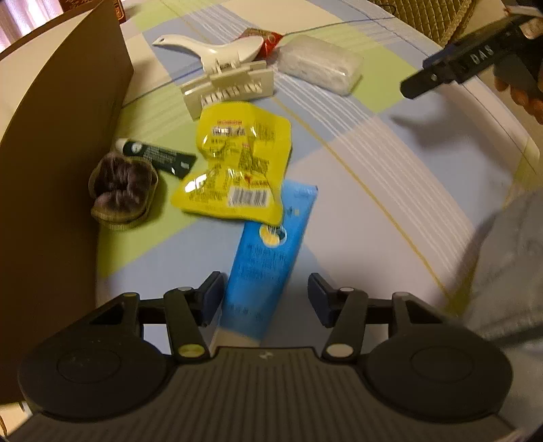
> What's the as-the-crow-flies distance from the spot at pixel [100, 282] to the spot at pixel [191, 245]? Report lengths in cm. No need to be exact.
Around 8 cm.
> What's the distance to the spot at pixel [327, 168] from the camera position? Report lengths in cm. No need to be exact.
Around 20 cm.
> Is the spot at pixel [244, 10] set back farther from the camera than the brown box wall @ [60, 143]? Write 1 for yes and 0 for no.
1
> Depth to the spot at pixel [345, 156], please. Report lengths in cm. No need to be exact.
Around 21 cm.
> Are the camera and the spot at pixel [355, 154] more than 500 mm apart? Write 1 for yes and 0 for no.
0
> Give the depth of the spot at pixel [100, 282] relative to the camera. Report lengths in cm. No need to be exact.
Around 16 cm.
